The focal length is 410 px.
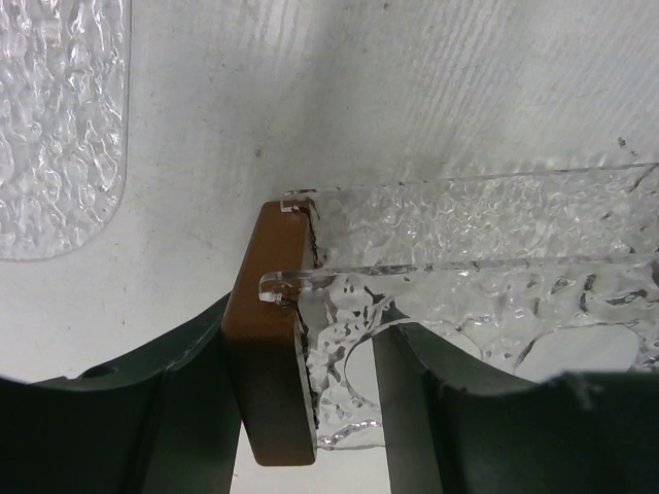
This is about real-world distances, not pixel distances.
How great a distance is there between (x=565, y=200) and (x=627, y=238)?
0.029 metres

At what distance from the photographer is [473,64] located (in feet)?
0.442

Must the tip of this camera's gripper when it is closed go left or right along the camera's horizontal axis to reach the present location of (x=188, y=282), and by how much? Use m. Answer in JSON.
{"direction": "left", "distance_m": 0.058}

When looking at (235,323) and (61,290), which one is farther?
(61,290)

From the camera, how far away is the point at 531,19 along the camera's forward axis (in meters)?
0.127

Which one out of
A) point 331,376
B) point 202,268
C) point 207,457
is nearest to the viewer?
point 207,457

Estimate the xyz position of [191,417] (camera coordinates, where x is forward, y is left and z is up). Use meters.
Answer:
(0.078, 0.026, -0.032)

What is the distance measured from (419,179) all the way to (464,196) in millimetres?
18

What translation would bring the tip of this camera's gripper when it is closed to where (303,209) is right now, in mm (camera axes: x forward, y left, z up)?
(1, 4, 33)

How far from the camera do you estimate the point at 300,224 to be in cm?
13.8

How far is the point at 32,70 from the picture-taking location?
0.446 feet

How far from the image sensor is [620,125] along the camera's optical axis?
0.145 meters

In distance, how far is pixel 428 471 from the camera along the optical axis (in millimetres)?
71

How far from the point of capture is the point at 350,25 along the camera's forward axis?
5.08 inches

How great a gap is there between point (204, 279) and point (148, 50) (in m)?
0.095

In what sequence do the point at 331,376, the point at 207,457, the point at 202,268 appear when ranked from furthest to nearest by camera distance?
the point at 202,268 → the point at 331,376 → the point at 207,457

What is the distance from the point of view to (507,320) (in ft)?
0.347

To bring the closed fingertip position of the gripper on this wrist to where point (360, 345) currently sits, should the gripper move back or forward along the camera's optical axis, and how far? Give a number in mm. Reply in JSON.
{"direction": "back", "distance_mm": 42}

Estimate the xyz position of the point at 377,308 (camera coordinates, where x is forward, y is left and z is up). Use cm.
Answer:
(10.3, -1.3, -1.4)

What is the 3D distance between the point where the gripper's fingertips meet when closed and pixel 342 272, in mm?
53

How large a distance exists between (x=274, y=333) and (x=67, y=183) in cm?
12.0

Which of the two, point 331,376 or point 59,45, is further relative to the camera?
point 59,45

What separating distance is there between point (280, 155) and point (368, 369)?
0.280 feet

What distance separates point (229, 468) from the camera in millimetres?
110

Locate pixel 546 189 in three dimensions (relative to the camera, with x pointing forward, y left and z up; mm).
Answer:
(150, -82, 23)

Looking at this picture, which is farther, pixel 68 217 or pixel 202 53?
pixel 68 217

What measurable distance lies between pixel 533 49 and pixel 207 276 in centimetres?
15.4
